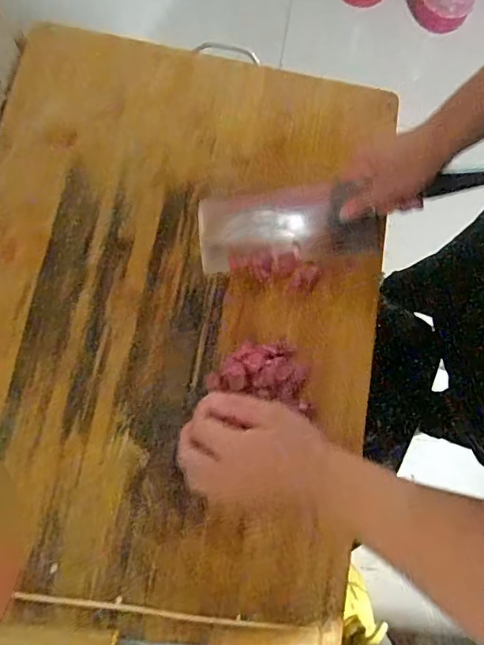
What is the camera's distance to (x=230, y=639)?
456 millimetres

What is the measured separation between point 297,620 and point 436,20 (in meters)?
1.47

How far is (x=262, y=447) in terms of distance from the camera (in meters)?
0.41

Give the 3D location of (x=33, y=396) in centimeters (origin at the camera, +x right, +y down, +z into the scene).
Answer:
(-17.6, 6.0, 48.6)

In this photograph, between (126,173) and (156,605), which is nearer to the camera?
(156,605)

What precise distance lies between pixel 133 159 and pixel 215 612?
0.41 metres

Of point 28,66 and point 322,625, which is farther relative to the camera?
point 28,66

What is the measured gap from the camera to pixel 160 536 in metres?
0.47

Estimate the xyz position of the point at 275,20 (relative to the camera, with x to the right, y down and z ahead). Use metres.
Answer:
(0.113, -0.989, 1.557)

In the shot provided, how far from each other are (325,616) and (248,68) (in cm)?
52.7

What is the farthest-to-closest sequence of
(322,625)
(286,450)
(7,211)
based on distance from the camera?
(7,211), (322,625), (286,450)

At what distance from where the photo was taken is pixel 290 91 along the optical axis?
1.697ft

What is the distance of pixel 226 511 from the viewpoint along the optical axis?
46.5 centimetres

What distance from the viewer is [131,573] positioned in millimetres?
464

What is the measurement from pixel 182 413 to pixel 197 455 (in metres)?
0.06

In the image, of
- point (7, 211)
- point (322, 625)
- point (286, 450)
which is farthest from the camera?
point (7, 211)

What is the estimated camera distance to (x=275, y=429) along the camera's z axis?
419 mm

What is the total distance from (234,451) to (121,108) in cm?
35.4

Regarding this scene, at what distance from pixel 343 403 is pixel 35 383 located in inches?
10.75

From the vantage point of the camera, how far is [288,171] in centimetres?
50.1

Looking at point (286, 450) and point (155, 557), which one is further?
point (155, 557)

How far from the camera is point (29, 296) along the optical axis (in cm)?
50.6

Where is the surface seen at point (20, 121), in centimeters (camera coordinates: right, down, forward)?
(-21.0, -19.8, 51.1)
